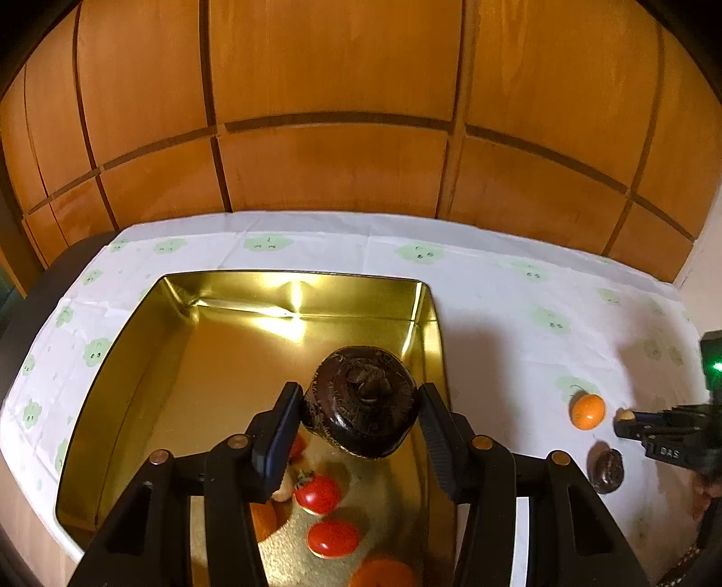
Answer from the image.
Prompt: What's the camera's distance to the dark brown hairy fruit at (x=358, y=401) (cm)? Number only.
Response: 10.0

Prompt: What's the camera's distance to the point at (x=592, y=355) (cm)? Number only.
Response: 24.4

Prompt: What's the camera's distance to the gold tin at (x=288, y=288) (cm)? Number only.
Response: 24.9

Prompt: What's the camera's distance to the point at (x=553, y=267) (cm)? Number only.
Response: 35.2

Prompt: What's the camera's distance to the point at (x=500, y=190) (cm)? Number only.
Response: 37.8

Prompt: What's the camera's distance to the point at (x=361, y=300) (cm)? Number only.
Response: 24.9

